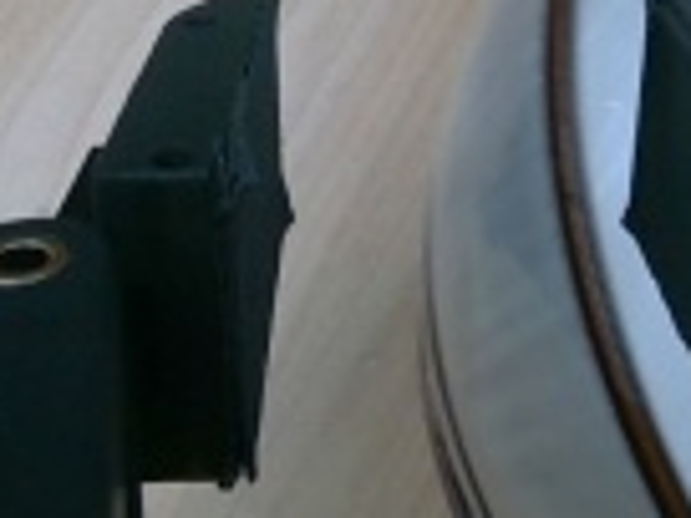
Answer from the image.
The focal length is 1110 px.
Estimate how far from the lens point x=7, y=439 is. Tell me briefly.
Answer: Measured from the camera, point x=7, y=439 is 0.063 m away.
I'm wondering how far point x=327, y=459 is from point x=409, y=185. Tell me briefly.
Answer: The distance of point x=409, y=185 from point x=327, y=459 is about 0.059 m.
In the actual world, point x=215, y=418 is how far from point x=7, y=439? Tell me briefly.
Answer: Point x=215, y=418 and point x=7, y=439 are 0.028 m apart.
Does point x=215, y=418 lie farther from the camera than point x=409, y=185?
Answer: no
